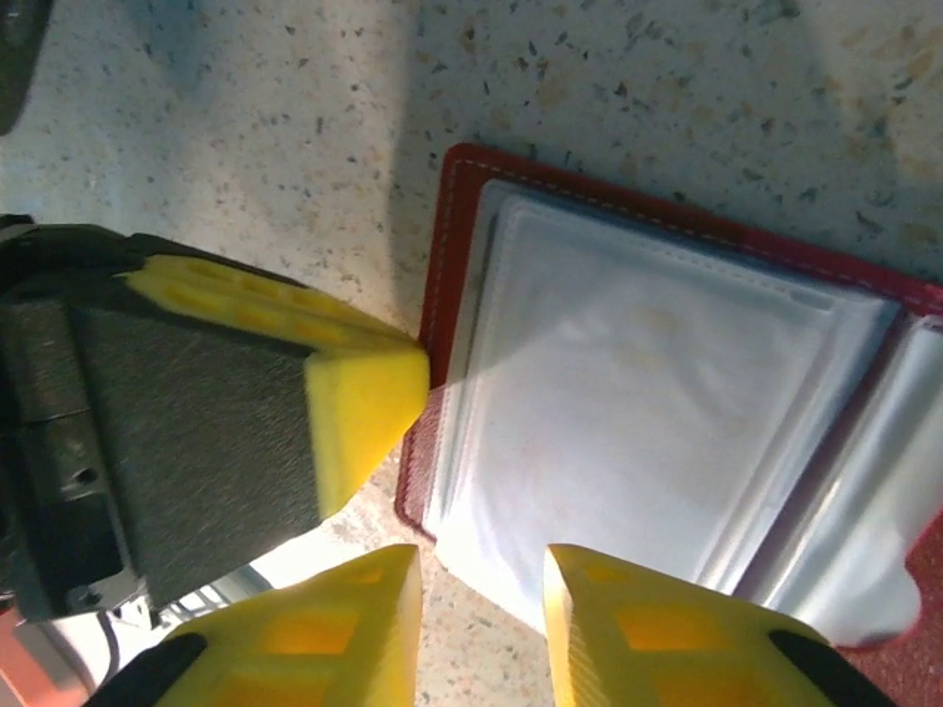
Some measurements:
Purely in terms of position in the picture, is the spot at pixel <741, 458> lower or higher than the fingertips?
higher
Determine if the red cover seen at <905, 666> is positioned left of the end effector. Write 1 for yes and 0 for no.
0
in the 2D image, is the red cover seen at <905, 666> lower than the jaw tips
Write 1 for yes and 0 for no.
1
